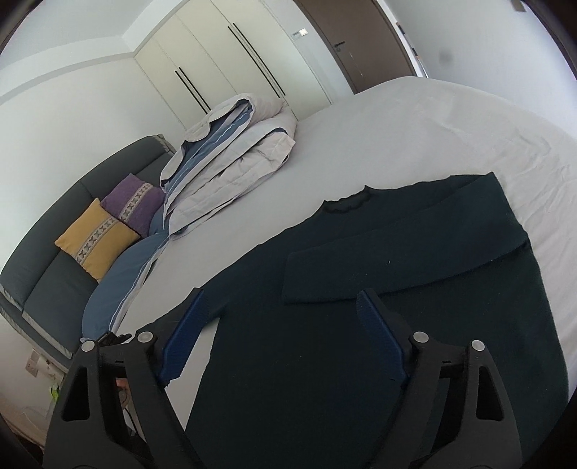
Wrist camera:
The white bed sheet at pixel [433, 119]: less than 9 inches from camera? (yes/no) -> No
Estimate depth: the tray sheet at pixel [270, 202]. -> No tray sheet in view
